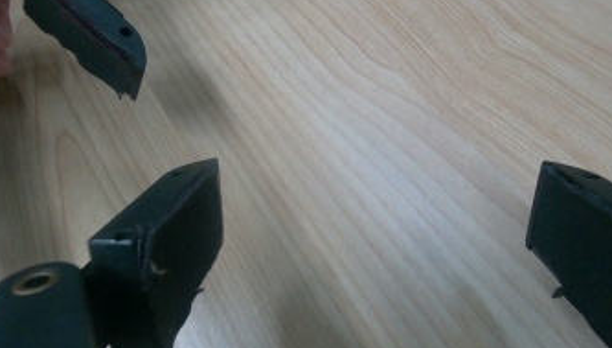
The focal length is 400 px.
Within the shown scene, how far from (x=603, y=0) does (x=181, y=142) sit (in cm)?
20.9

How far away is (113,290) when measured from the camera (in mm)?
66

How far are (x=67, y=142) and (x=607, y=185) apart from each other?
0.596 ft

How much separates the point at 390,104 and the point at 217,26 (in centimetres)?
9.6

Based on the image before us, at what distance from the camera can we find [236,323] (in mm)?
123

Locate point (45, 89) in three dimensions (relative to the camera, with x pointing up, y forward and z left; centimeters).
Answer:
(3.8, 18.5, 11.6)

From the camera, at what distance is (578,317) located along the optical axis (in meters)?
0.112

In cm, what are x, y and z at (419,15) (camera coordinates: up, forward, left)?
(7.7, 18.9, -5.5)

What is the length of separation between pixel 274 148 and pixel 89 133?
7.8cm

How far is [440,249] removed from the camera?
12.8cm

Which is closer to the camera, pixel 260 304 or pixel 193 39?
pixel 260 304

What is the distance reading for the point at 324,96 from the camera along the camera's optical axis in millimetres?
167

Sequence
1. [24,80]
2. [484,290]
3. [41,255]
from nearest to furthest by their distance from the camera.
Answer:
[484,290] < [41,255] < [24,80]

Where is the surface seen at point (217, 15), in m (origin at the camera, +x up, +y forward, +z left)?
(0.080, 0.202, 0.044)

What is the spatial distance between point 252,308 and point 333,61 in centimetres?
10.9

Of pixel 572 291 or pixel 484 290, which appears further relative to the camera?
pixel 484 290

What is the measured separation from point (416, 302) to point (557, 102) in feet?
0.335

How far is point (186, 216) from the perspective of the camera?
0.078 meters

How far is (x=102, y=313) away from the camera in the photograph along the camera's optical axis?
2.68 inches

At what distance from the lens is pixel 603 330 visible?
7.0cm

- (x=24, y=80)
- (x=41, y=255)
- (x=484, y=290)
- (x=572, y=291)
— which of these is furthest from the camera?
(x=24, y=80)

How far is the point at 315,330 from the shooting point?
119mm

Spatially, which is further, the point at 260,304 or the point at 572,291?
the point at 260,304
